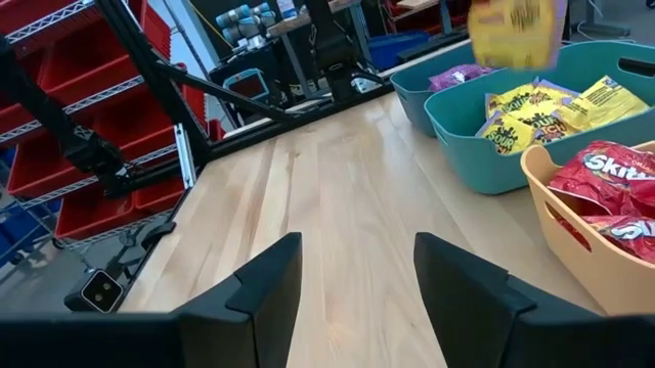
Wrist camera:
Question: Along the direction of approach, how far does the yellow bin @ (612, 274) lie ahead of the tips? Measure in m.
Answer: About 0.05 m.

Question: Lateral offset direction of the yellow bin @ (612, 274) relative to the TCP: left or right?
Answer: Right.

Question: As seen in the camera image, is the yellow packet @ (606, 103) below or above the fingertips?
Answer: Above.

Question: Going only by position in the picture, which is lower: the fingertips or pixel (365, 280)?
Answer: Pixel (365, 280).

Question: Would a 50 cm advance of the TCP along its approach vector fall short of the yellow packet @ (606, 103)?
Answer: Nope.

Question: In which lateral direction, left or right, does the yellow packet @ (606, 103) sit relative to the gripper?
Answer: Right.

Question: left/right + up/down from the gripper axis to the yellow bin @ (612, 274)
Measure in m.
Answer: Right 0.14 m and down 0.05 m.

